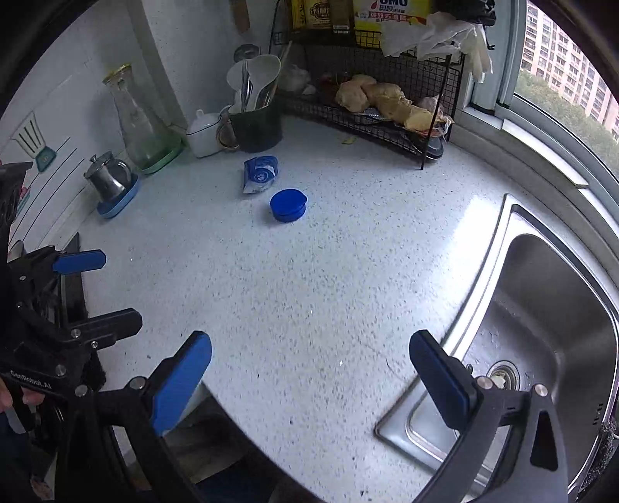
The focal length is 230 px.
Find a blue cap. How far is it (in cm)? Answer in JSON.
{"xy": [286, 203], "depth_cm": 27.4}
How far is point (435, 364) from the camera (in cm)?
8.0
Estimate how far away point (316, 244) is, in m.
0.261
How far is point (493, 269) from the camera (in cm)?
22.0
